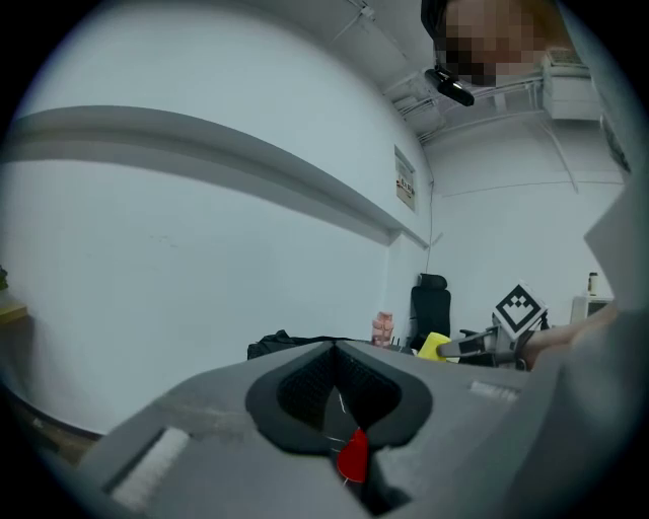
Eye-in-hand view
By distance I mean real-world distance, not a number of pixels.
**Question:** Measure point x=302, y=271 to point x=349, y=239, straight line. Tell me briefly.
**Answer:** About 379 mm, straight-line.

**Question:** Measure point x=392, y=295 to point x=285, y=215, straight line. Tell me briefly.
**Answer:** About 1006 mm, straight-line.

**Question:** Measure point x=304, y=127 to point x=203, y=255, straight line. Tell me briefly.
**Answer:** About 691 mm, straight-line.

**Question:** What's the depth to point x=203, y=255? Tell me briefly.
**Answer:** 477 mm from the camera.

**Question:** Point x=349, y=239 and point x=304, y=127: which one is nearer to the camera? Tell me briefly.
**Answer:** Going with point x=304, y=127.

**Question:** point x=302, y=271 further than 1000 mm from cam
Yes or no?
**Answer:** no

